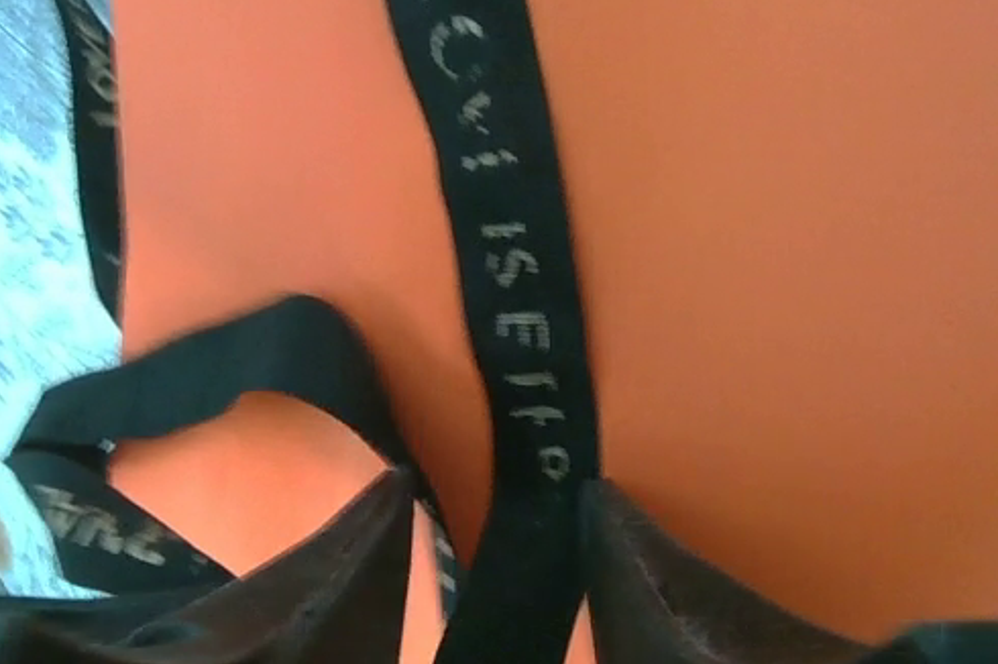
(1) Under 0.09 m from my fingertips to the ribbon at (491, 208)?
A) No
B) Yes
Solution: B
